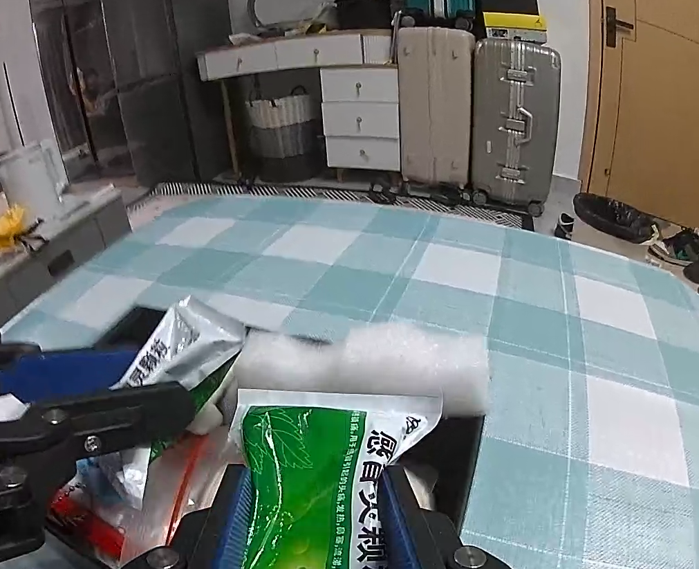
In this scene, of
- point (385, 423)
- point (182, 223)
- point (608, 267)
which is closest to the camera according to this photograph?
point (385, 423)

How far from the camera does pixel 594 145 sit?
1.824 metres

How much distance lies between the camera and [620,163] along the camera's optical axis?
1809mm

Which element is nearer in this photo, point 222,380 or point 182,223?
point 222,380

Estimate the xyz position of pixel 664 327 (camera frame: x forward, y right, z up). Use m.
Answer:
(0.306, 0.286, -0.021)

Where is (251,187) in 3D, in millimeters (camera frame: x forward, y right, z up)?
(2039, -472, 490)

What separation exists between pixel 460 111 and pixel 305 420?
1.724 m

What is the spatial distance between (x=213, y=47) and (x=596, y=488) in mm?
2318

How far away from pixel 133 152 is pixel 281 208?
2.187 m

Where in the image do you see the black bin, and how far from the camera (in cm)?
[454,462], 12.5 cm

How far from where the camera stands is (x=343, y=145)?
1.871 meters

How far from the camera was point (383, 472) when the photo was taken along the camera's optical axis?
10.8cm

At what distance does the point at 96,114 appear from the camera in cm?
230.8

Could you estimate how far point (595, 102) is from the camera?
1711 mm

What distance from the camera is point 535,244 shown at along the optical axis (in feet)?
1.412

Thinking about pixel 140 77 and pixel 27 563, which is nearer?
pixel 27 563

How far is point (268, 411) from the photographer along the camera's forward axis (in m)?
0.130

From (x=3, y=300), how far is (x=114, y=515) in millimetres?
862
